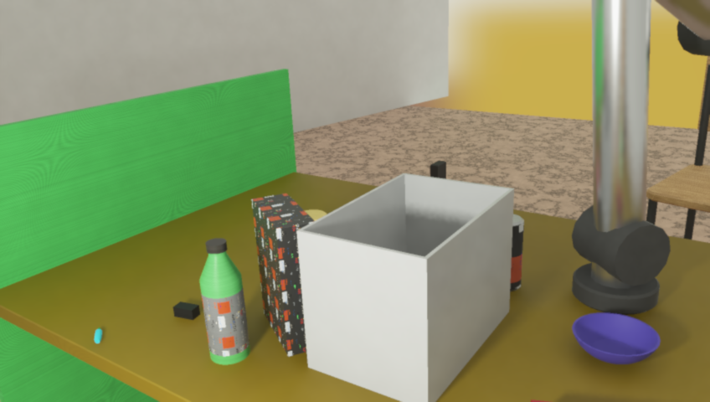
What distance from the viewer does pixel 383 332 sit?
0.819 m

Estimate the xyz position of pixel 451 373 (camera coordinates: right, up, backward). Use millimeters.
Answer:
(136, -243, -870)

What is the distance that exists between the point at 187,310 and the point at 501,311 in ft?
1.750

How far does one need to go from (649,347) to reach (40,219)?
1.151m

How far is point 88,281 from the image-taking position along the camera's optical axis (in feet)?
4.060

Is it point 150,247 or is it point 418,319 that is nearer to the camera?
point 418,319

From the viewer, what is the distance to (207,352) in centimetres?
97.6

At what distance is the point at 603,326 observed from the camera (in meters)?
0.961

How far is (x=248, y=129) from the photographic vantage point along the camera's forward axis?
1.716 meters

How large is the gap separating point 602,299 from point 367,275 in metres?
0.456

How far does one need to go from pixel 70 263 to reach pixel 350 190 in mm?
727

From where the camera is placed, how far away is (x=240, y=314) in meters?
0.930

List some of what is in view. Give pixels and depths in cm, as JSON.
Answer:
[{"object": "bottle", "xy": [223, 306], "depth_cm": 90.9}, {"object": "block", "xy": [186, 311], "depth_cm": 107.2}, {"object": "bowl", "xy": [615, 337], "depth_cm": 94.9}, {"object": "box", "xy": [281, 267], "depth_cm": 90.4}]

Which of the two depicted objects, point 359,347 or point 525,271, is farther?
point 525,271

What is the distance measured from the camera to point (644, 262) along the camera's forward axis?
1005 millimetres

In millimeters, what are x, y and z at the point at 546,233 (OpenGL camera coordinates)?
(421, -71, -1362)

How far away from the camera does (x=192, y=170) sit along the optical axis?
5.172ft

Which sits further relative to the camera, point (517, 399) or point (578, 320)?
point (578, 320)
